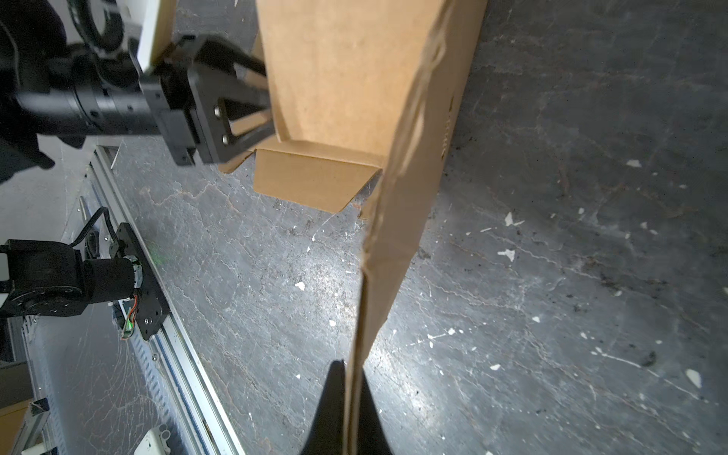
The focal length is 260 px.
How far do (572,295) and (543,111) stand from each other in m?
0.125

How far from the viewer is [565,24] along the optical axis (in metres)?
0.185

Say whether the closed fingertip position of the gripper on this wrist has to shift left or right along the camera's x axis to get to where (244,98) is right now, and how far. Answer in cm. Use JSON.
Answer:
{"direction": "left", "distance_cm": 8.0}

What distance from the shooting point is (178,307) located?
38.3 centimetres

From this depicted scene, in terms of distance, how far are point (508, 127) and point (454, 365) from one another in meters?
0.182

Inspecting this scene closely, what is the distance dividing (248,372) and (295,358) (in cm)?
7.7

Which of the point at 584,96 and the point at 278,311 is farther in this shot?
the point at 278,311

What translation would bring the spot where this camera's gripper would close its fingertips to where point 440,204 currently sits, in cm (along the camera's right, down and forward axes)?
(7.9, -6.9, 12.3)

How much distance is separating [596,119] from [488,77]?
3.11 inches

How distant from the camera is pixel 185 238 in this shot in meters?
0.383

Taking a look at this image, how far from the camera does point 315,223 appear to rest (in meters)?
0.276

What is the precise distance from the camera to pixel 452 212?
0.213 metres

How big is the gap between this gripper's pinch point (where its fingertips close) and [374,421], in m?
0.031

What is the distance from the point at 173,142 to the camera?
19.3 cm

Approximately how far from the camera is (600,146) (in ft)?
0.566

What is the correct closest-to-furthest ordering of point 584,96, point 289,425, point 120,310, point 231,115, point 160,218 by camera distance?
point 584,96
point 231,115
point 289,425
point 160,218
point 120,310

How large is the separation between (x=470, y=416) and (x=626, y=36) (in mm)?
274

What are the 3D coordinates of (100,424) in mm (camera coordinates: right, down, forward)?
(-455, 338, 467)

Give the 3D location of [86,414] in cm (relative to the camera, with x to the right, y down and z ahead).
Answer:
(-51.2, 34.1, 49.7)

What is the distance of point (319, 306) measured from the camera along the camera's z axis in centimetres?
26.8

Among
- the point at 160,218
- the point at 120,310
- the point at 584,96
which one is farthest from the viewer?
the point at 120,310

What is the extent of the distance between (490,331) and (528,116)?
156mm

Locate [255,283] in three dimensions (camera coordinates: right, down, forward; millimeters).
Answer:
(-114, 64, 312)

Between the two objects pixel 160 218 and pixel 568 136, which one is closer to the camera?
pixel 568 136

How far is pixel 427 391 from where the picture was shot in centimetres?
21.5

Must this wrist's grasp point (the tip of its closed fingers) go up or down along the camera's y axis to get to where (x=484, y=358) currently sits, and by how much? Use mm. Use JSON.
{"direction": "down", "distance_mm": 44}

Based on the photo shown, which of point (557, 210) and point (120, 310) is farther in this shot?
point (120, 310)
